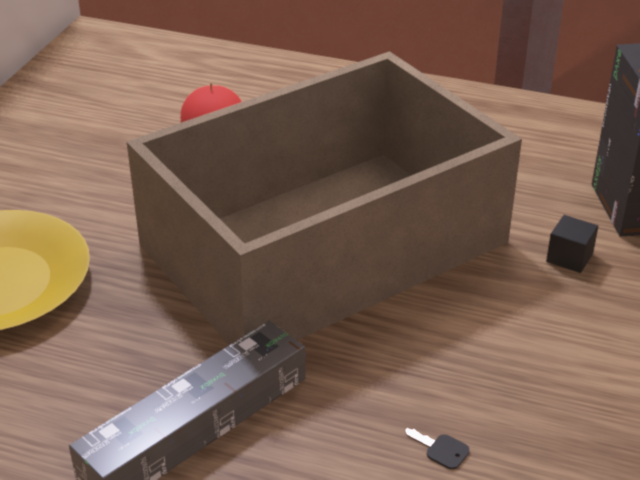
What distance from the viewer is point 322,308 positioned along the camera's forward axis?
3.221 feet

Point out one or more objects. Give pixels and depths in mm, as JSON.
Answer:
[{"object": "cube", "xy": [572, 243], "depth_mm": 1042}]

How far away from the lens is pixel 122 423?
0.855 meters

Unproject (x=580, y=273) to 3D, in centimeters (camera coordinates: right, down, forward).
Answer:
(24.6, 3.2, 105.7)

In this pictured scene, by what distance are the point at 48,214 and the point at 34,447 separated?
31.3 centimetres

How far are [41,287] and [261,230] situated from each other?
8.60 inches

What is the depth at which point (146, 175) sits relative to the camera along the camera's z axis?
1.004 metres

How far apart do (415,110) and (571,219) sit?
192 mm

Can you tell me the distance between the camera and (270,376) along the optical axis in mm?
907

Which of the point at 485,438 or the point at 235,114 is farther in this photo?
the point at 235,114

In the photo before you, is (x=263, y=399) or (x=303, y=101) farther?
(x=303, y=101)

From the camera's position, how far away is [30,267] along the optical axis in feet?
3.471

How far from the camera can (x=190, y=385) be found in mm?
887

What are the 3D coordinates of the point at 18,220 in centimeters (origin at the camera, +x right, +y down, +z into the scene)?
(-29.5, -1.9, 109.6)

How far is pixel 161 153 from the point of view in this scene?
103.4 cm

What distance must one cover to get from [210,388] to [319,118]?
353 millimetres

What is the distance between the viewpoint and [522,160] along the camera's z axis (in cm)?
120.7

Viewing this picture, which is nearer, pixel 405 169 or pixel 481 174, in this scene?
pixel 481 174
